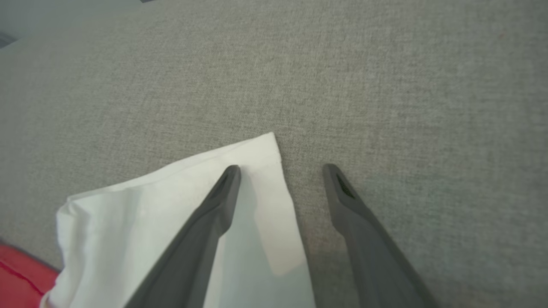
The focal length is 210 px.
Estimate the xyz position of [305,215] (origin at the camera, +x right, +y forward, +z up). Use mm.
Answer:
(13, 90, -27)

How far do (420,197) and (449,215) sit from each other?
11 millimetres

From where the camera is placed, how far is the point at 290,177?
9.6cm

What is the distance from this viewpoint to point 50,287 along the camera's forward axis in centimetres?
11.6

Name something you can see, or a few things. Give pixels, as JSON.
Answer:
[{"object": "white sleeve", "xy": [171, 205]}]

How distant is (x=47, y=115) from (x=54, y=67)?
61 mm

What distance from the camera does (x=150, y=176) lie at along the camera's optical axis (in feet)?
0.387

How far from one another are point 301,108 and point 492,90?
3.06 inches

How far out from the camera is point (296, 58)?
0.364ft

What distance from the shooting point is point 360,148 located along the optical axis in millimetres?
90

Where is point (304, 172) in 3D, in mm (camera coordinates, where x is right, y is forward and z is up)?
(14, 94, -9)

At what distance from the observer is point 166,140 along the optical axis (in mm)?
121

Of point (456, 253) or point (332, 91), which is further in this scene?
point (332, 91)

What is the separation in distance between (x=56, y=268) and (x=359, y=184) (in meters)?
0.185

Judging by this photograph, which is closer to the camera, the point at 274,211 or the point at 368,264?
the point at 368,264

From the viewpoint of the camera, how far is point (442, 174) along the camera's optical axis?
0.259ft

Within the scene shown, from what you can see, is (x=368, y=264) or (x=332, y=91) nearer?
(x=368, y=264)

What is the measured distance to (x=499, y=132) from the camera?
77 millimetres
